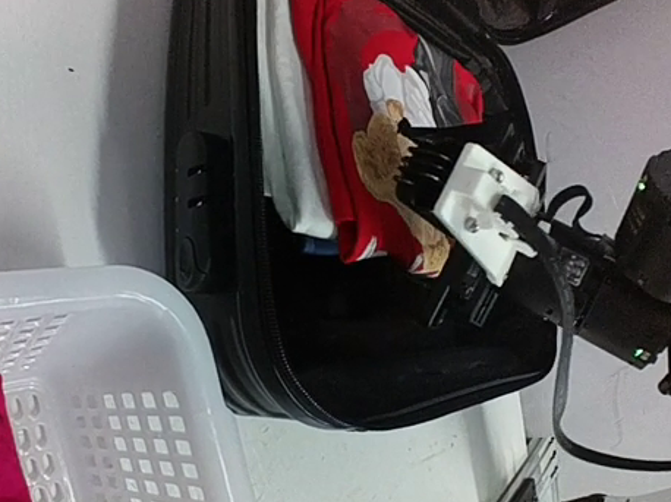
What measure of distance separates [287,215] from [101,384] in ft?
0.44

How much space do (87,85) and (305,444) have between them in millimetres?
292

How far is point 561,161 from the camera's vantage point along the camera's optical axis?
2.165ft

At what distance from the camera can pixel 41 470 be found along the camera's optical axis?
209mm

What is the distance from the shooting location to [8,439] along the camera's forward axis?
181mm

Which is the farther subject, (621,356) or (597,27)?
(597,27)

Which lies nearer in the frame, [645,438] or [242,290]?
[242,290]

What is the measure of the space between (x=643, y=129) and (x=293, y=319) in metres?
0.55

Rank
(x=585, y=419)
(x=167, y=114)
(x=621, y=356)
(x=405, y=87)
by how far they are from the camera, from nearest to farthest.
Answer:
(x=621, y=356) < (x=167, y=114) < (x=405, y=87) < (x=585, y=419)

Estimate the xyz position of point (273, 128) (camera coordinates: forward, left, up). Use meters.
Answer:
(0.292, 0.037, 0.073)

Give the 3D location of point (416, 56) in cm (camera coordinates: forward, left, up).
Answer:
(40.4, -6.9, 16.7)

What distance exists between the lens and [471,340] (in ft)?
1.47

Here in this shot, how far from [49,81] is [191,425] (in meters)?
0.22

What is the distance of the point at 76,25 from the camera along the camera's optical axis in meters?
0.27

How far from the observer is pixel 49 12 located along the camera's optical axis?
257mm

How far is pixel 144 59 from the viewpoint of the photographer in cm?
31.1

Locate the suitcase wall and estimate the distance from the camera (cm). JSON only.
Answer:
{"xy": [205, 227], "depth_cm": 22.5}

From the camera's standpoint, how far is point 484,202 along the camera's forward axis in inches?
8.44
